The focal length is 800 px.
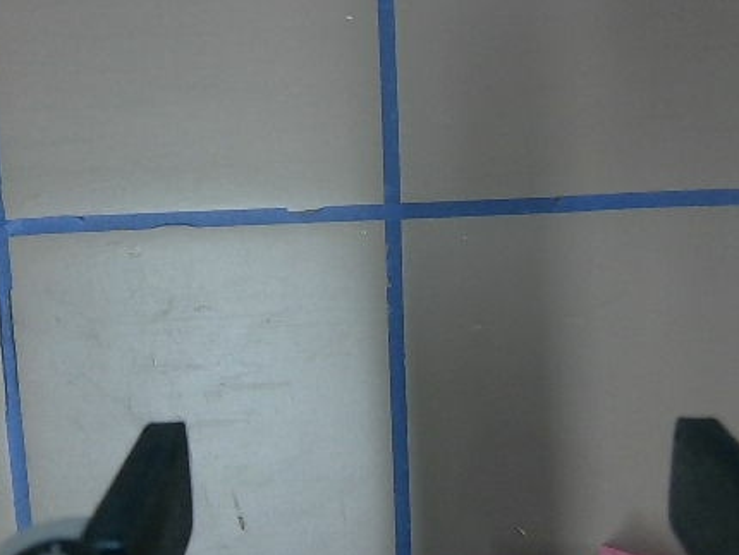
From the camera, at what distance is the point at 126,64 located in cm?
46.9

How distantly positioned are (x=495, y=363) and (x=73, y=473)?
0.273m

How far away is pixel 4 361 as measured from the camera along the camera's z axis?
49.8 centimetres

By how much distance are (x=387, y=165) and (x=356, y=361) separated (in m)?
0.122

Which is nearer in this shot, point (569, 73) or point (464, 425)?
point (569, 73)

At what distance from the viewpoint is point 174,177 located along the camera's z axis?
480 millimetres

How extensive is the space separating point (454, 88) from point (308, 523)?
0.936 ft

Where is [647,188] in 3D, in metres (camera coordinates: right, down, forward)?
(0.168, -0.054, 0.483)

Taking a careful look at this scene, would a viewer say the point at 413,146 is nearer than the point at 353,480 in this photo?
Yes

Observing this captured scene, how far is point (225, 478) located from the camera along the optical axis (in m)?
0.511

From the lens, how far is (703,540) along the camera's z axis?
0.132 meters

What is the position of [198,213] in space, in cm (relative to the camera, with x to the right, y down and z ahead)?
(-10.3, -3.8, 48.4)

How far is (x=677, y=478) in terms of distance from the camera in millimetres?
143

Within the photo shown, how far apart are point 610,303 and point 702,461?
0.375 m

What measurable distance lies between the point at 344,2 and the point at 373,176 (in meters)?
0.103

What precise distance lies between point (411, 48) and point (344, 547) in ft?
1.026

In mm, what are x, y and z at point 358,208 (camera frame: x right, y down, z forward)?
(-7, -42, 484)

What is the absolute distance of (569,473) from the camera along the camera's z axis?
0.512 m

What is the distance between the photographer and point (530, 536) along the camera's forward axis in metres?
0.518

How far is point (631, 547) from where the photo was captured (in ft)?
1.706
